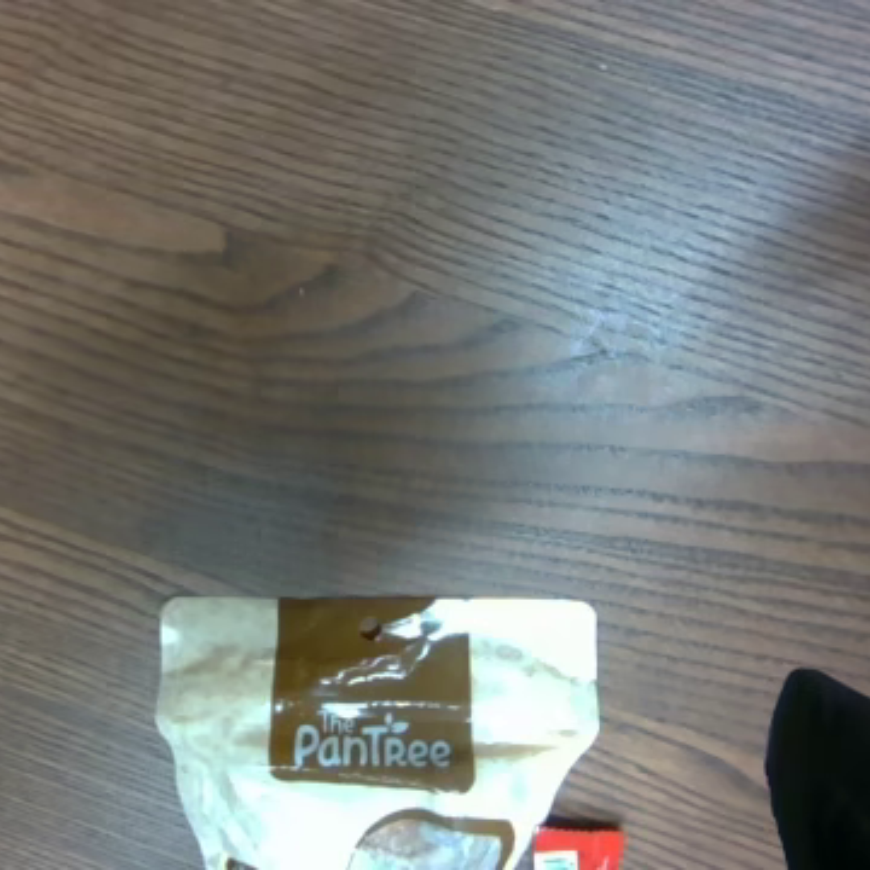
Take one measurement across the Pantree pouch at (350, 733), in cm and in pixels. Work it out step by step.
True size ~ 16.0 cm
Opposite edges: (163, 733), (595, 733)
Size in the image = 595 - 163 = 432 px
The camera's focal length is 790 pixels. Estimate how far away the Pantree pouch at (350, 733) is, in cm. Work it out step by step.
Distance from the camera = focal length * true size / size in the image = 790 * 16.0 / 432 = 29.3 cm
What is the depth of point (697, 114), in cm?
24.7
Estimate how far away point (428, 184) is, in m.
0.26
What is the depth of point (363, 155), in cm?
25.9
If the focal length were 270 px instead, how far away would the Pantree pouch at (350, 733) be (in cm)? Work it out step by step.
Distance from the camera = focal length * true size / size in the image = 270 * 16.0 / 432 = 10.0 cm
